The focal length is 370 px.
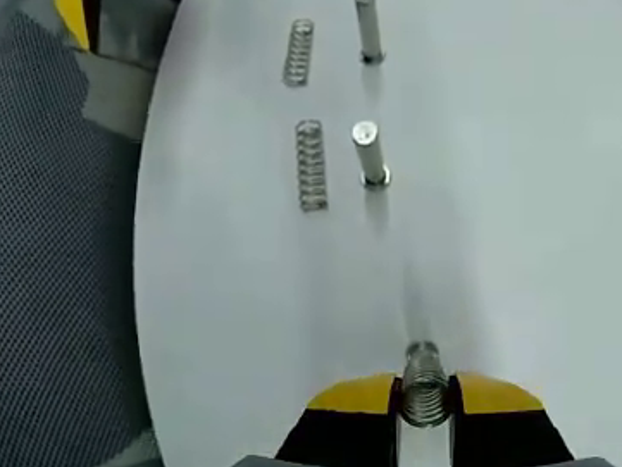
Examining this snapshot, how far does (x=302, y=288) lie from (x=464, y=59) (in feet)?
0.589

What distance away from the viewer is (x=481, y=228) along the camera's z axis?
183mm

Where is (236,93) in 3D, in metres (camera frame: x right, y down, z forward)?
(-0.057, -0.097, 0.246)

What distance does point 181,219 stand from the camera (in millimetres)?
235

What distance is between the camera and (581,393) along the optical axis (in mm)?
147

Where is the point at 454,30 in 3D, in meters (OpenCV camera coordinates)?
(0.093, -0.145, 0.215)

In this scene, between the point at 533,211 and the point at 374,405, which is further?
the point at 533,211

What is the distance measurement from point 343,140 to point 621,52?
22.9 cm

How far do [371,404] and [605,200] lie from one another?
0.608 feet

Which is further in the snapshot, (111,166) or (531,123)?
(111,166)

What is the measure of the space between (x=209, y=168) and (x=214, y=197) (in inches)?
0.86

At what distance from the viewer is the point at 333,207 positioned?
8.18 inches

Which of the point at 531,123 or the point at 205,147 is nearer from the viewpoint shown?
the point at 531,123

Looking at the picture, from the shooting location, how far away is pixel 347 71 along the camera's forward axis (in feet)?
0.744

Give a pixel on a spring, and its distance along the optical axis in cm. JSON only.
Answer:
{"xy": [424, 385], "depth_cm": 11.1}

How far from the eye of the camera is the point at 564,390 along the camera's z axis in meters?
0.151

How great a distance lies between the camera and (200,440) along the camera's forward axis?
0.201m

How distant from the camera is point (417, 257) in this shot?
0.189m
